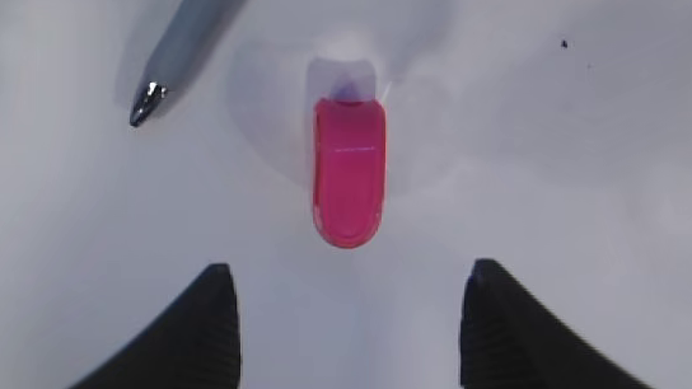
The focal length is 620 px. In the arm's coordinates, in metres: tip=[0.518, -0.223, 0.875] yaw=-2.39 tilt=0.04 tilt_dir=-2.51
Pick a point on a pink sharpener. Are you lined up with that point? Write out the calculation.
Pink sharpener: at (347, 169)
Where the gripper would land: (336, 167)
Error right in the picture ≈ 0.004 m
Error up in the picture ≈ -0.001 m
Picture right, in the arm's axes = (cos(yaw), sin(yaw)) = (cos(-2.39), sin(-2.39)) = (-0.731, -0.683)
Picture up, in the arm's axes = (-sin(yaw), cos(yaw)) = (0.683, -0.731)
Move = error right × picture right + error up × picture up = 0.004 × (-0.731, -0.683) + (-0.001) × (0.683, -0.731) = (-0.004, -0.002) m
Goal = tip + move = (0.518, -0.223) + (-0.004, -0.002) = (0.514, -0.225) m
Length of the move = √((-0.004)² + (-0.002)²) = 0.004 m
Lined up (within 0.02 m)? 0.004 < 0.02, so yes
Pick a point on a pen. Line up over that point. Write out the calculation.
Pen: at (199, 20)
Where the gripper would land: (336, 167)
Error right in the picture ≈ -0.036 m
Error up in the picture ≈ 0.033 m
Picture right, in the arm's axes = (cos(yaw), sin(yaw)) = (cos(-2.39), sin(-2.39)) = (-0.731, -0.683)
Picture up, in the arm's axes = (-sin(yaw), cos(yaw)) = (0.683, -0.731)
Move = error right × picture right + error up × picture up = -0.036 × (-0.731, -0.683) + 0.033 × (0.683, -0.731) = (0.049, 0.000) m
Goal = tip + move = (0.518, -0.223) + (0.049, 0.000) = (0.567, -0.223) m
Length of the move = √(0.049² + 0.000²) = 0.049 m
Lined up before the move (within 0.02 m)? 0.049 ≥ 0.02, so no
